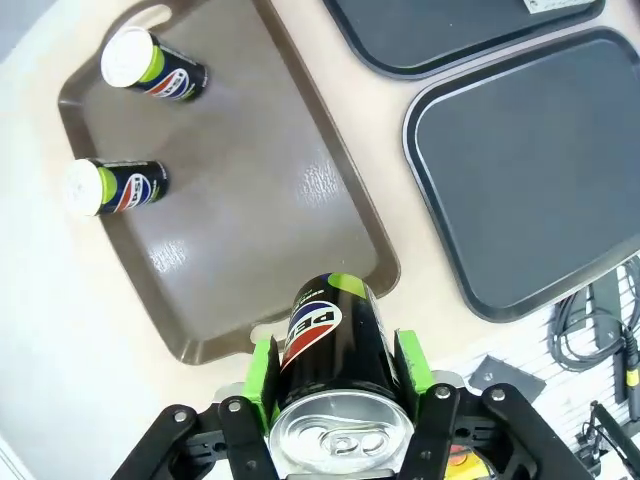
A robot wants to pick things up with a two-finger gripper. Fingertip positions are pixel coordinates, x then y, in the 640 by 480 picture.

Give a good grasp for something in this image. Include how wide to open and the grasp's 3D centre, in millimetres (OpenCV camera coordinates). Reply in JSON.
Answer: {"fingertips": [[129, 101], [162, 24]], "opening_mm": 73, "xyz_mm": [-151, -157, 259]}

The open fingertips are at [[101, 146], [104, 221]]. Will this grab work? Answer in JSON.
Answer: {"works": true}

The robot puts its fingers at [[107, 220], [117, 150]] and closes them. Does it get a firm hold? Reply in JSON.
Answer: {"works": true}

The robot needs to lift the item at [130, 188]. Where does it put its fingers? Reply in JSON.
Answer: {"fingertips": [[98, 146], [108, 223]]}

